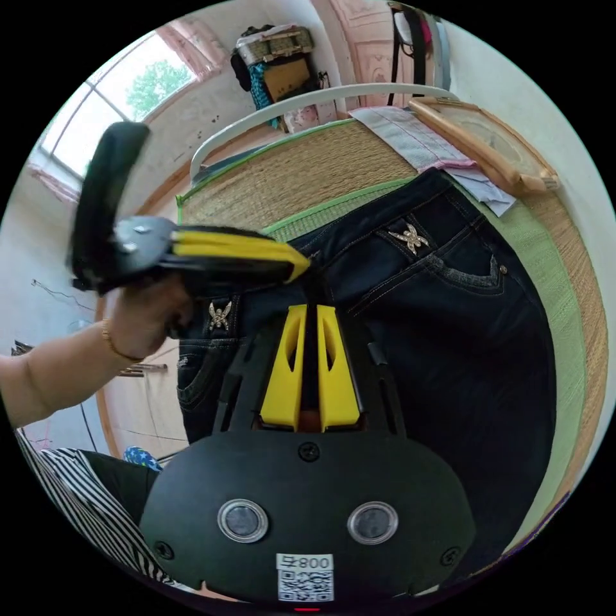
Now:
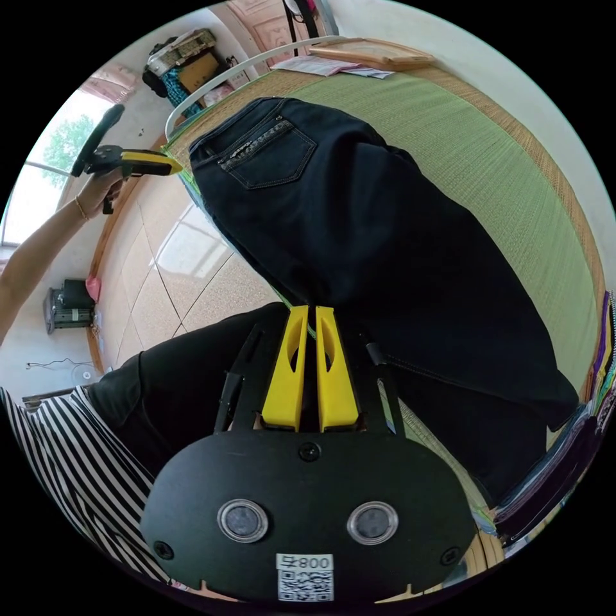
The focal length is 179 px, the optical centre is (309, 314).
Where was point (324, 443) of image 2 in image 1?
on the gripper
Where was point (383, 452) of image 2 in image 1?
on the gripper
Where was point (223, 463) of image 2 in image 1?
on the gripper
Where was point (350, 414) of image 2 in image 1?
on the gripper
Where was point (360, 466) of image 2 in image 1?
on the gripper
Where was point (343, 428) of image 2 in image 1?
on the gripper
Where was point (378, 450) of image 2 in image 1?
on the gripper
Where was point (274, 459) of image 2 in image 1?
on the gripper
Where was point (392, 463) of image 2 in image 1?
on the gripper
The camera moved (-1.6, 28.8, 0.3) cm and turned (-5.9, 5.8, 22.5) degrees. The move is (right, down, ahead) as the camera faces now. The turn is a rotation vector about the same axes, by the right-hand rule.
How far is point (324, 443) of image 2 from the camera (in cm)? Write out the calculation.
In image 1: it moves with the camera, so can't triangulate
Depth by eye ≈ 4.6 cm
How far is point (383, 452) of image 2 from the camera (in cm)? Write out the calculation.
In image 1: it moves with the camera, so can't triangulate
Depth by eye ≈ 4.3 cm
